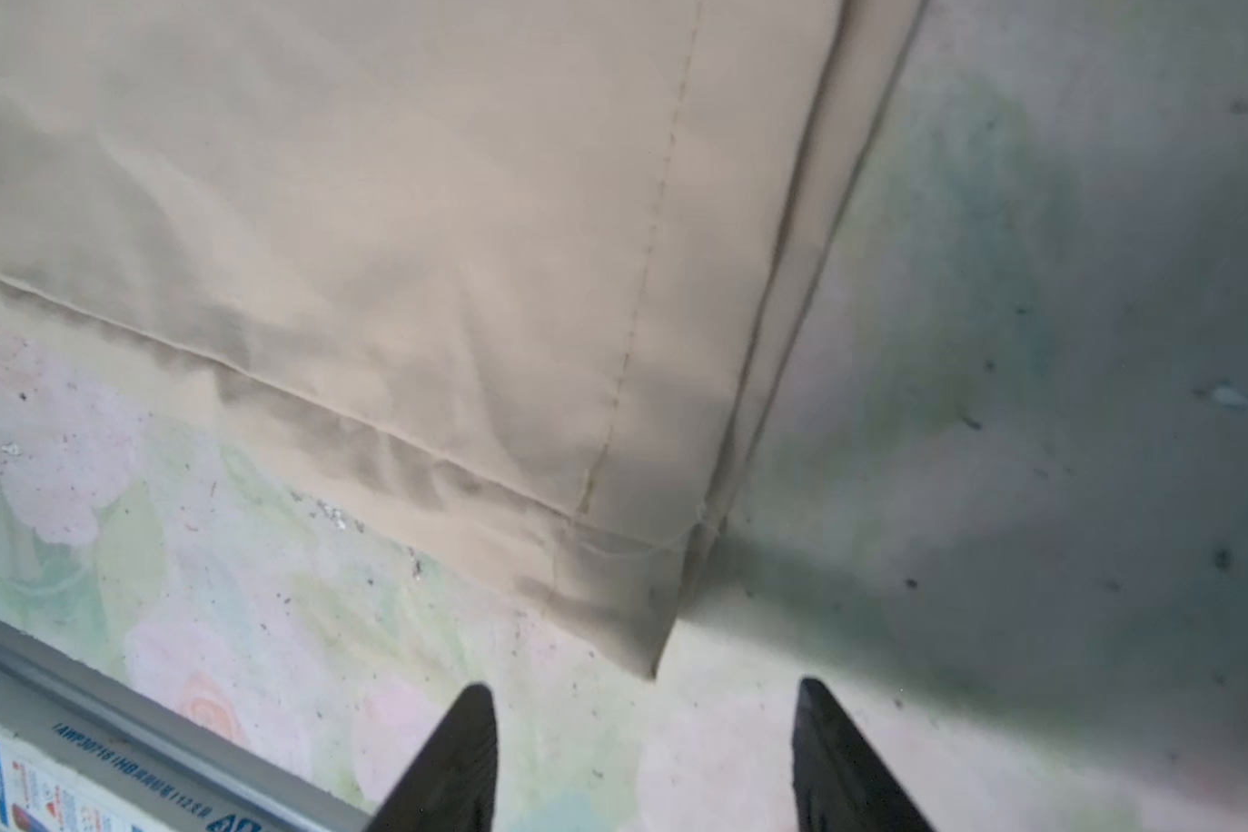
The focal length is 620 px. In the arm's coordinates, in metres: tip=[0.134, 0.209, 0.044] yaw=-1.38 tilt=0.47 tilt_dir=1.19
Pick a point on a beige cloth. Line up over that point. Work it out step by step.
Beige cloth: at (331, 97)
Going straight down, the gripper lands at: (684, 594)
Offset right in the picture ~ -0.072 m
Offset up in the picture ~ 0.090 m
Picture right, in the arm's axes = (cos(yaw), sin(yaw)) = (cos(-1.38), sin(-1.38)) = (0.190, -0.982)
Picture up, in the arm's axes = (-sin(yaw), cos(yaw)) = (0.982, 0.190)
Move = offset right * picture right + offset up * picture up = -0.072 * (0.190, -0.982) + 0.090 * (0.982, 0.190) = (0.075, 0.088) m
New position = tip + move = (0.134, 0.209) + (0.075, 0.088) = (0.209, 0.297) m
Distance to move = sqrt(0.075**2 + 0.088**2) = 0.116 m
Already lined up (within 0.02 m)? 0.116 >= 0.02, so no
